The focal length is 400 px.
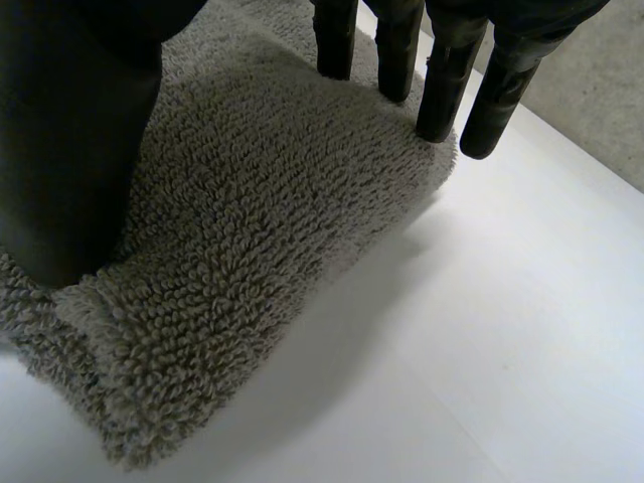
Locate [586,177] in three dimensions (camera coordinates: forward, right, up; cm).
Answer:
(46.1, 31.4, 7.1)

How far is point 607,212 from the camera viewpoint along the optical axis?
41.7 cm

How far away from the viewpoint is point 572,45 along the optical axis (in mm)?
526

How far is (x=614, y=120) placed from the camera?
51.6 centimetres

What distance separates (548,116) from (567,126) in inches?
1.11

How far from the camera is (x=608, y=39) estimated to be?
0.499 meters

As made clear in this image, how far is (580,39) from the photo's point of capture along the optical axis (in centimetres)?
51.8

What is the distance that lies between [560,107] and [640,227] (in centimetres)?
21.4

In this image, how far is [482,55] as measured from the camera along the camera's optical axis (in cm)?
60.7

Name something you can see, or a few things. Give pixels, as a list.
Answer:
- towel [262, 220]

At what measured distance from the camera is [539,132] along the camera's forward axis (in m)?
0.508

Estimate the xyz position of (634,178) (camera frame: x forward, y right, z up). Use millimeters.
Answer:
(517, 416, 79)

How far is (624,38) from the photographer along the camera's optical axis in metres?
0.490
